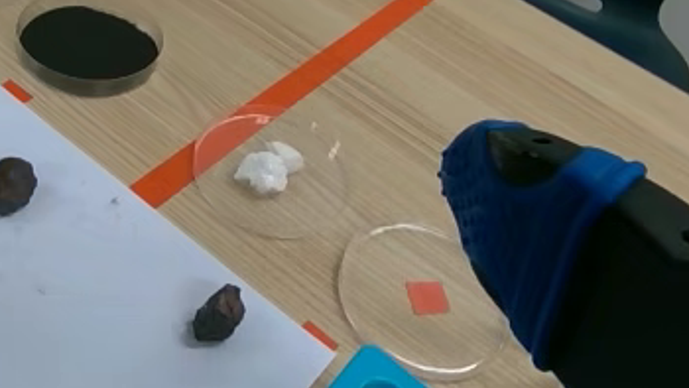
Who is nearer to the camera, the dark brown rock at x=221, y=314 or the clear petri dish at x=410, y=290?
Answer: The dark brown rock
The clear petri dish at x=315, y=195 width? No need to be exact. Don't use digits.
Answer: Nine centimetres
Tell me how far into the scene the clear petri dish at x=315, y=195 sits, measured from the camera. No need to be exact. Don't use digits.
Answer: Forty-four centimetres
